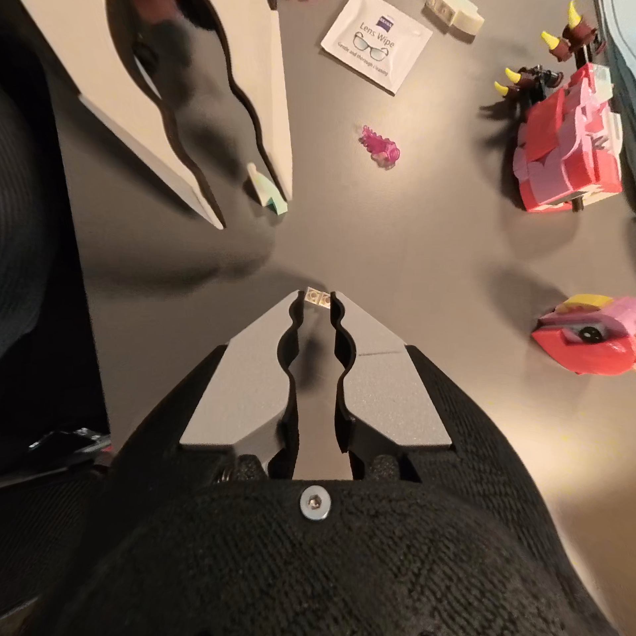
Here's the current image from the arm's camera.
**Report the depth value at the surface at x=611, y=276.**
168 mm

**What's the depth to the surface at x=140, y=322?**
151 mm

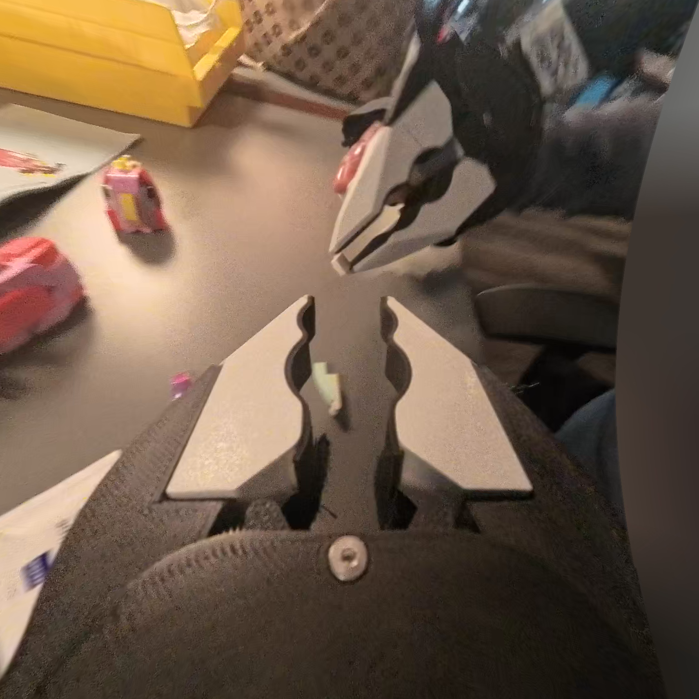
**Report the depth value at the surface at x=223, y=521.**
61 mm

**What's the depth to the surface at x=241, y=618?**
46 mm

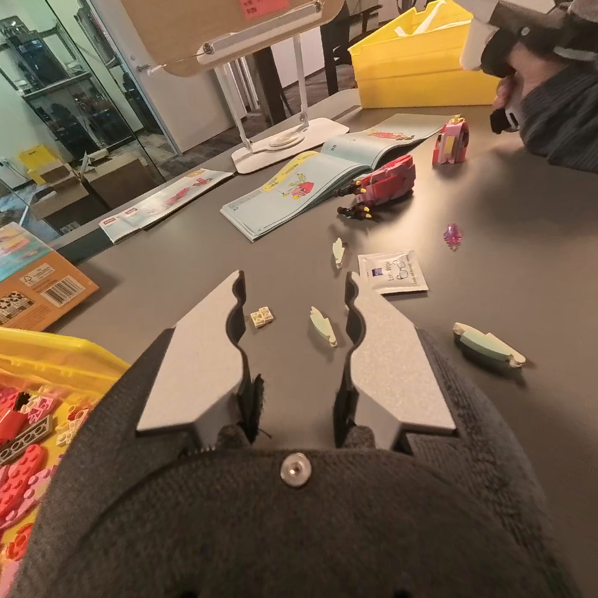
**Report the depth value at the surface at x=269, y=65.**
2395 mm

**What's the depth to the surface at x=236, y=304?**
104 mm

